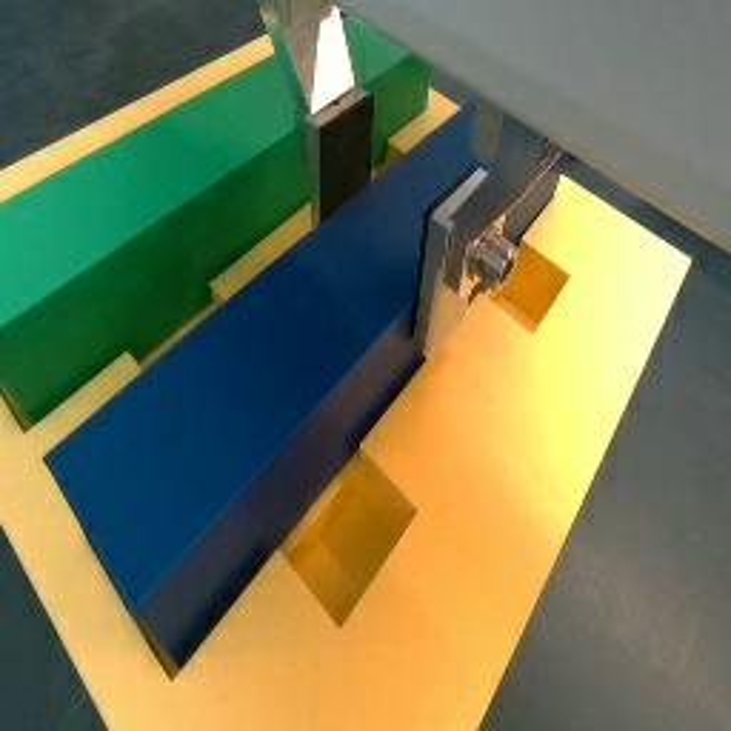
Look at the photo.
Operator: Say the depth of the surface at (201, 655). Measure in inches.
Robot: Approximately 4 in
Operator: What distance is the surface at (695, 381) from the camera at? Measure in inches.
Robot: Approximately 9 in
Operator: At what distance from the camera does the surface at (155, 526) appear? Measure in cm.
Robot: Approximately 9 cm
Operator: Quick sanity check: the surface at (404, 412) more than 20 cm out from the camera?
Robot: No
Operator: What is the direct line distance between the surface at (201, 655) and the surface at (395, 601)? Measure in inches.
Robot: Approximately 2 in
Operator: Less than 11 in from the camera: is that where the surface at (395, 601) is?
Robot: Yes
